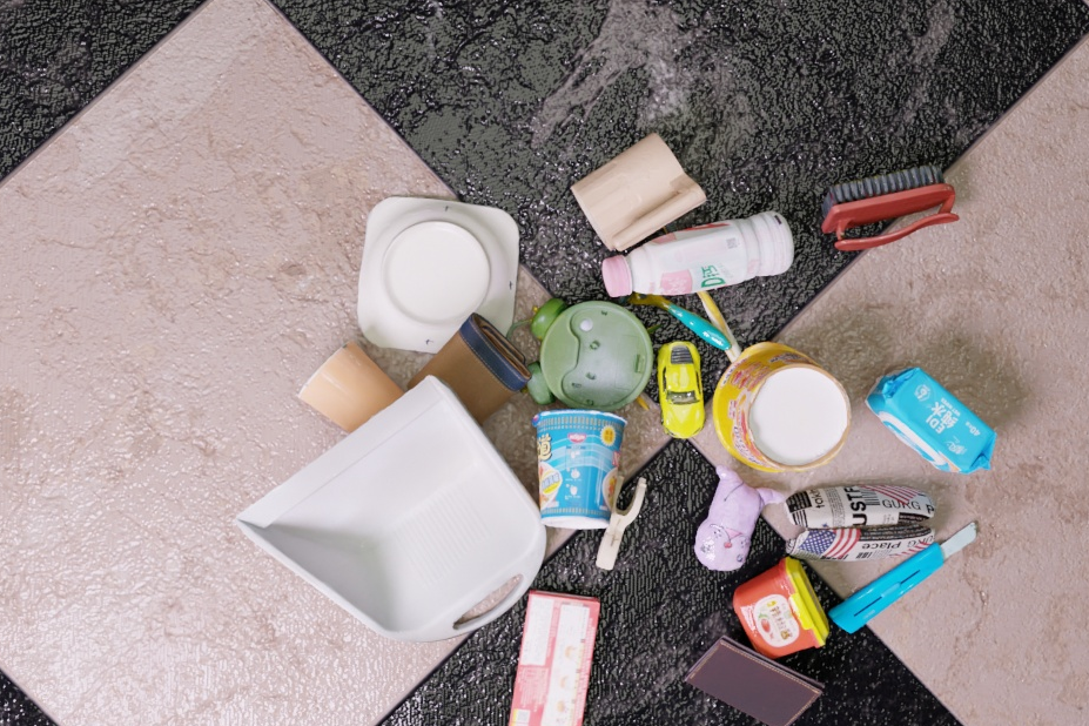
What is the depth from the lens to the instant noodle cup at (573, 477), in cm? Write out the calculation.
Edge pixels: (579, 409), (579, 529)
Actual size across the line of sight ≈ 12.2 cm
Size in the image = 529 - 409 = 120 px
Focal length ≈ 1080 px
Distance = focal length × actual size / size in the image = 1080 × 12.2 / 120 = 109.8 cm
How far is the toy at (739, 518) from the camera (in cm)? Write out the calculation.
Edge pixels: (747, 484), (707, 568)
Actual size across the line of sight ≈ 10.0 cm
Size in the image = √((747 - 707)² + (568 - 484)²) = 93 px
Distance = focal length × actual size / size in the image = 1080 × 10.0 / 93 = 116.1 cm
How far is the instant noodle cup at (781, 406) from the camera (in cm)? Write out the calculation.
Edge pixels: (711, 406), (850, 406)
Actual size across the line of sight ≈ 14.4 cm
Size in the image = 850 - 711 = 139 px
Distance = focal length × actual size / size in the image = 1080 × 14.4 / 139 = 111.9 cm
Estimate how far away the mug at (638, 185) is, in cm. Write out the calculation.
Edge pixels: (591, 224), (681, 165)
Actual size across the line of sight ≈ 11.1 cm
Size in the image = √((681 - 591)² + (224 - 165)²) = 108 px
Distance = focal length × actual size / size in the image = 1080 × 11.1 / 108 = 111.0 cm
